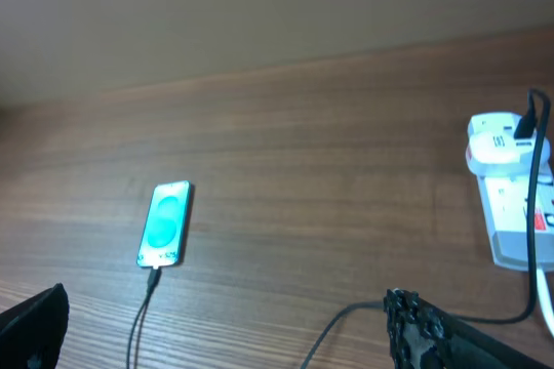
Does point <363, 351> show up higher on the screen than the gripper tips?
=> No.
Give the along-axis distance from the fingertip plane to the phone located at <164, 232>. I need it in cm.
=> About 35.5 cm.
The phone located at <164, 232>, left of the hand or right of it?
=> Left.
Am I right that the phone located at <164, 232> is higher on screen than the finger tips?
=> Yes.
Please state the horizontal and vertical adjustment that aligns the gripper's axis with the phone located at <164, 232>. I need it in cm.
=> 9.9 cm to the left, then 20.4 cm down.
